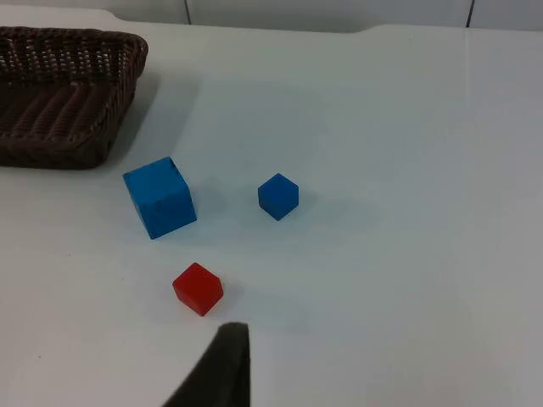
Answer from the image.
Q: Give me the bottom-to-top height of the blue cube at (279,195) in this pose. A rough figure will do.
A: 3 cm
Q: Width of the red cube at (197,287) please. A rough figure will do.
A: 4 cm
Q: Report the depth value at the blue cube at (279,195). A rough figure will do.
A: 49 cm
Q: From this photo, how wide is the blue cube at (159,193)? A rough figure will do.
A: 5 cm
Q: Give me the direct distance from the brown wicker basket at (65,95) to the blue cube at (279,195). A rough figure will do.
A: 33 cm
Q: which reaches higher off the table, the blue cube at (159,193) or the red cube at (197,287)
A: the blue cube
